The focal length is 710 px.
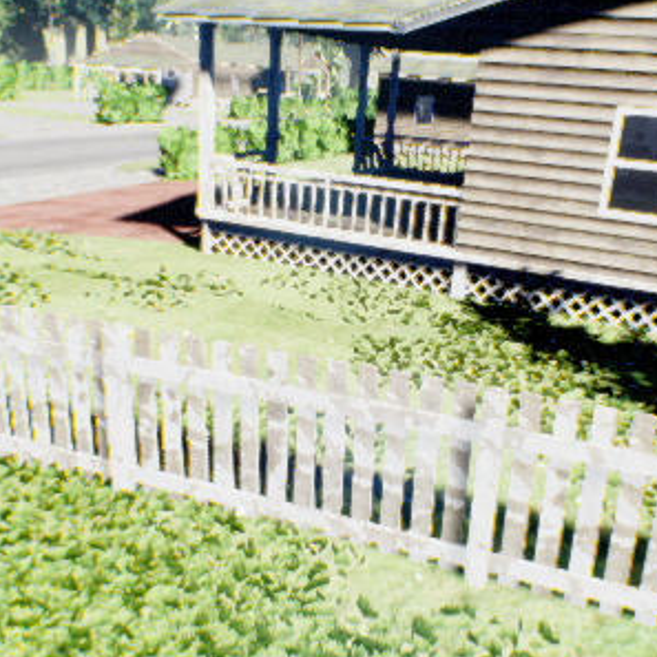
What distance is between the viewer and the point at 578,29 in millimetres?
9831

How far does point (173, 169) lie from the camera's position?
84.4 feet

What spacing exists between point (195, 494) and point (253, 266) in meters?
8.42

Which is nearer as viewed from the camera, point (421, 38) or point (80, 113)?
point (421, 38)

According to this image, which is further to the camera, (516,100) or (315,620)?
(516,100)

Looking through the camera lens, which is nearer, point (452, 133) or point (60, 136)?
point (452, 133)

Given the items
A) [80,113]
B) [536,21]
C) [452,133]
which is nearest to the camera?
[536,21]

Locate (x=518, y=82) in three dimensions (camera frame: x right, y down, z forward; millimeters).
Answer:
(2853, -3690, 10374)

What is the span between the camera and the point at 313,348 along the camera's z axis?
772 centimetres

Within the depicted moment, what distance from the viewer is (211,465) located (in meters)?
5.20

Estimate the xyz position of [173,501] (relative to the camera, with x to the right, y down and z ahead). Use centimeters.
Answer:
(-105, 117, 491)

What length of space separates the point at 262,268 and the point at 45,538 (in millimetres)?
8601

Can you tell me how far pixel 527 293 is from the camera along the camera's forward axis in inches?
484

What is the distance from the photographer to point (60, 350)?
4.84 meters

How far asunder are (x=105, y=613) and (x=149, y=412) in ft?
4.58

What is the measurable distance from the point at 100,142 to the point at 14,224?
69.8 ft

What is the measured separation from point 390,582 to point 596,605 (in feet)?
3.86

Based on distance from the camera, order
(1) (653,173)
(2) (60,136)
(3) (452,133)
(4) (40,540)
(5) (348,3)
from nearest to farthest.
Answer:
(4) (40,540), (5) (348,3), (1) (653,173), (3) (452,133), (2) (60,136)

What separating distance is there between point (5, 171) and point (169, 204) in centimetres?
944

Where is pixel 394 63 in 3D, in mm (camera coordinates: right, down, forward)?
(2013, -8006, 20933)

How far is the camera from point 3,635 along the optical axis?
3.65 meters

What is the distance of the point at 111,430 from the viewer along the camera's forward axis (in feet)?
15.8

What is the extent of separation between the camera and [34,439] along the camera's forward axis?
5651mm
